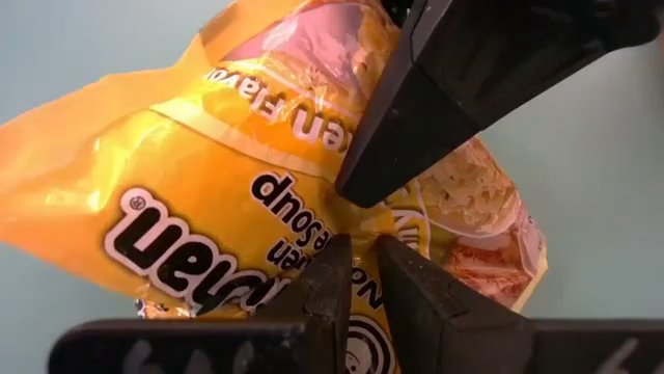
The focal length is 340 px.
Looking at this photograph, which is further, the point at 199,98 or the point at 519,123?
the point at 519,123

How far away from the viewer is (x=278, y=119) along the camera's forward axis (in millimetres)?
83

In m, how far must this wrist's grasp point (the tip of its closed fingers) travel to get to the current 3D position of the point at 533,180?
0.11

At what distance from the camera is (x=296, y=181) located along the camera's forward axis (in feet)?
0.28

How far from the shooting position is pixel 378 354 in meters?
0.10

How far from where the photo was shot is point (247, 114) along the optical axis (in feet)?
0.26

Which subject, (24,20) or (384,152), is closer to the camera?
(384,152)

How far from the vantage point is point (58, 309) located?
0.10m

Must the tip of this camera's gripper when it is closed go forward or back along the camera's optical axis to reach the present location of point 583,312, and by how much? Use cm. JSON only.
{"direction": "forward", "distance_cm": 2.3}

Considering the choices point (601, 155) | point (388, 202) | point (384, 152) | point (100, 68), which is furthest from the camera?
point (601, 155)

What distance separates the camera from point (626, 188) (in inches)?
7.04

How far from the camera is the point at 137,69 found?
0.536 ft

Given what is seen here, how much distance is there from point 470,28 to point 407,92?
0.056 ft

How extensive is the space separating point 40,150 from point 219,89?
1.59 inches

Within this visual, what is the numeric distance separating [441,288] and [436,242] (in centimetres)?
4.0

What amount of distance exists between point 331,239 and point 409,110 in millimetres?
46

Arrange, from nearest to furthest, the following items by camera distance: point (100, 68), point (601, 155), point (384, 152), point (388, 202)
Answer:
point (384, 152)
point (388, 202)
point (100, 68)
point (601, 155)

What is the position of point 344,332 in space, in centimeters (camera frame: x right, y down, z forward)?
(0.2, 3.4, 8.0)

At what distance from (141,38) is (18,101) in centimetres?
6.4

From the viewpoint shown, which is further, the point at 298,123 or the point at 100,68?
the point at 100,68

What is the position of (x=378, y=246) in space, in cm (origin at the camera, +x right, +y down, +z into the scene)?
(1.3, 1.7, 10.2)

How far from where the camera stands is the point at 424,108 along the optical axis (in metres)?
0.07

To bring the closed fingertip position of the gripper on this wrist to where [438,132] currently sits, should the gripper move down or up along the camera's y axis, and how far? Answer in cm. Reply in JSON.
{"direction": "up", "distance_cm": 3.2}

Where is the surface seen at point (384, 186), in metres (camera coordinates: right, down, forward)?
(0.012, -0.001, 0.079)

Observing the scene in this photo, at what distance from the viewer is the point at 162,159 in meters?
0.07

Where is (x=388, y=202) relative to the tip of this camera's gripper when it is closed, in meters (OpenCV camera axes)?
(0.006, -0.016, -0.011)

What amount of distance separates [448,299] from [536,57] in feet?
0.18
